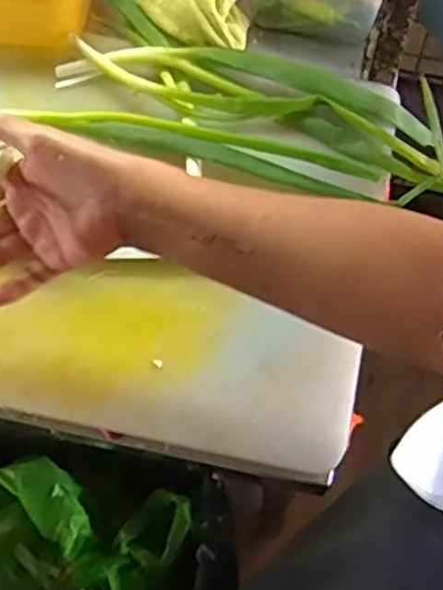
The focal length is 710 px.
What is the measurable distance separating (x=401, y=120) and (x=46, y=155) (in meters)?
0.33

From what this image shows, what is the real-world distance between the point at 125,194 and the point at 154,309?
0.15 meters

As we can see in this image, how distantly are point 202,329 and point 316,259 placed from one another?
17.7 cm

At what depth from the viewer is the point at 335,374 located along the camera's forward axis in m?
0.56

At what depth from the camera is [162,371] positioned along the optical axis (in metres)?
0.56

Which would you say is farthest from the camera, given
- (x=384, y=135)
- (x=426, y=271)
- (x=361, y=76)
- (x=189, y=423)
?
(x=361, y=76)

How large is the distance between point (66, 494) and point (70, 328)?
1.142 ft

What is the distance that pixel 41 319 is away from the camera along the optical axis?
580mm

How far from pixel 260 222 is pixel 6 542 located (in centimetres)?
60.6

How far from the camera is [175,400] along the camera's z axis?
0.56m

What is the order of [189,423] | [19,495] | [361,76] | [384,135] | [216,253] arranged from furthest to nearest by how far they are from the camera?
1. [19,495]
2. [361,76]
3. [384,135]
4. [189,423]
5. [216,253]

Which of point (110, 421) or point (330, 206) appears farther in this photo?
point (110, 421)

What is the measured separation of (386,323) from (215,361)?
0.599 feet

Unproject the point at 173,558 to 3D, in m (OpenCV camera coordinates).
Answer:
(-0.051, 0.295, 0.867)

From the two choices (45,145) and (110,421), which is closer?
(45,145)

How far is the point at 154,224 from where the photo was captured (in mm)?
458

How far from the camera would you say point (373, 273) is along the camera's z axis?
16.16 inches

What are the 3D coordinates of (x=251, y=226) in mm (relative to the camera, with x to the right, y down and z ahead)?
(18, -42, 435)

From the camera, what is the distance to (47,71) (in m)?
0.69

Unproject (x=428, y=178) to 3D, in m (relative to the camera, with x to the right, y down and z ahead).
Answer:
(0.179, -0.099, 0.594)

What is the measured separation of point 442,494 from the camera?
0.26 m

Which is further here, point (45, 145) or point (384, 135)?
point (384, 135)

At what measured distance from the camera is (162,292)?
58.8 cm
